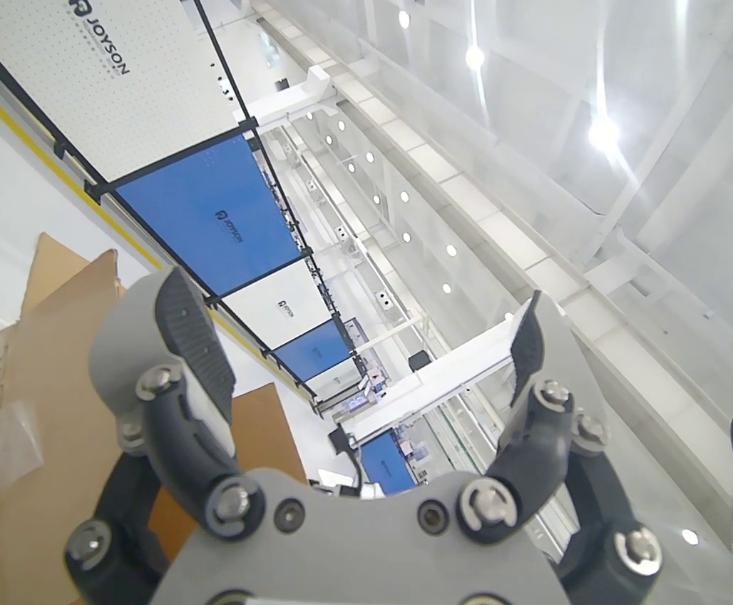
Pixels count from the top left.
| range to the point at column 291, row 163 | 8.4 m |
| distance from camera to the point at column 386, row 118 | 7.0 m |
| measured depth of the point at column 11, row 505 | 0.2 m |
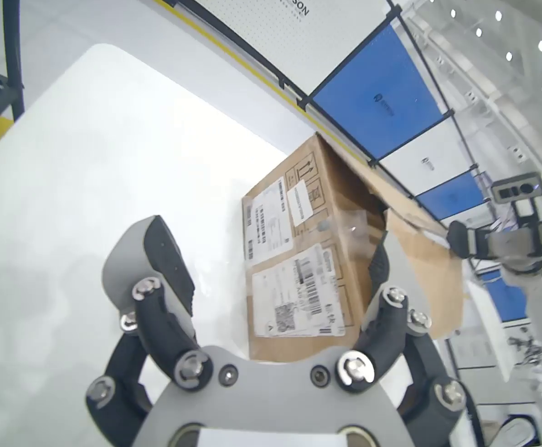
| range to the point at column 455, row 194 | 3.8 m |
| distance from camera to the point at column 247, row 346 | 0.3 m |
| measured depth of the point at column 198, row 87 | 1.5 m |
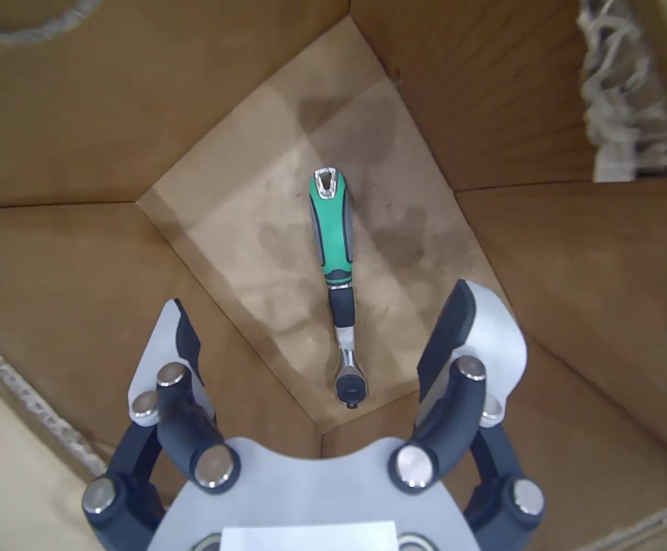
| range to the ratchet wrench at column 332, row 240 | 0.2 m |
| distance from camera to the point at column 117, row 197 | 0.2 m |
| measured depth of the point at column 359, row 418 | 0.3 m |
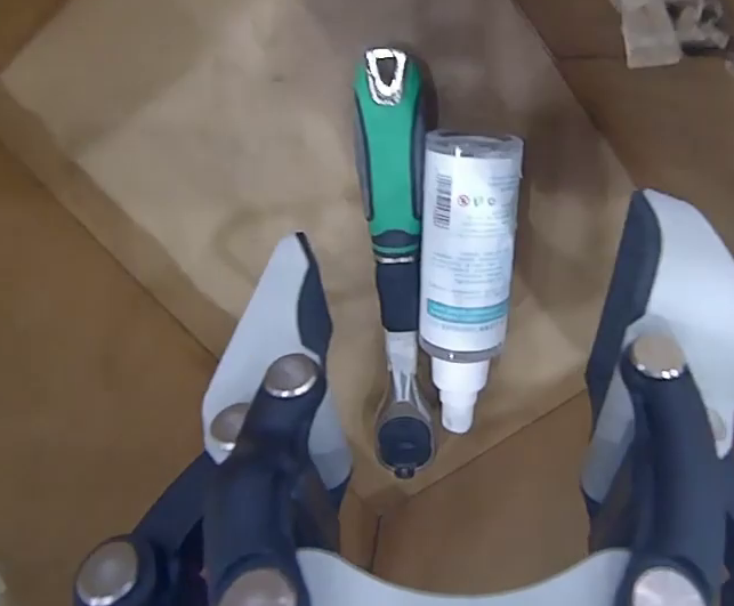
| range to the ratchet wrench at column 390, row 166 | 0.2 m |
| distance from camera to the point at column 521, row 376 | 0.3 m |
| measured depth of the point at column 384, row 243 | 0.2 m |
